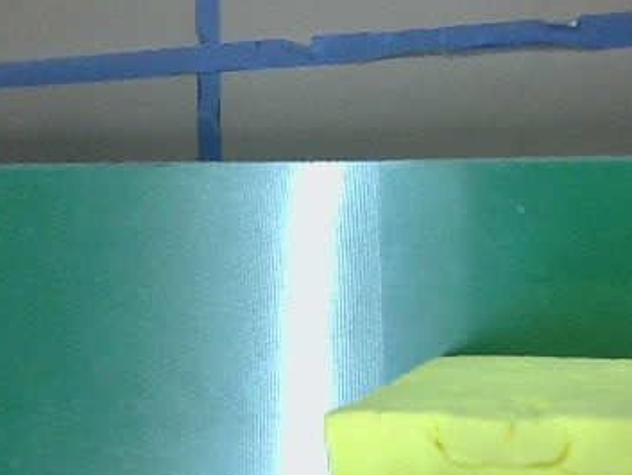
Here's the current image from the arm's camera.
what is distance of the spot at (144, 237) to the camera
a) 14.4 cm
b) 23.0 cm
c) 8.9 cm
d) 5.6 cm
b
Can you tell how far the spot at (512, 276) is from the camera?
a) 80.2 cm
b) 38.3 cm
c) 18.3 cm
c
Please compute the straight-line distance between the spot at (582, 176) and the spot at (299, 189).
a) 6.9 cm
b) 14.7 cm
a
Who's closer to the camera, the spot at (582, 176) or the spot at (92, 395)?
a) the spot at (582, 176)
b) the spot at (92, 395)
a
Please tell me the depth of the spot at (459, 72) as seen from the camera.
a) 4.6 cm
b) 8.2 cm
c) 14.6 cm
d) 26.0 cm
d
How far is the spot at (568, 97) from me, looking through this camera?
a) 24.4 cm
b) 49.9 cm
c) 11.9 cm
a
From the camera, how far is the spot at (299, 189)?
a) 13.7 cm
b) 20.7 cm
b
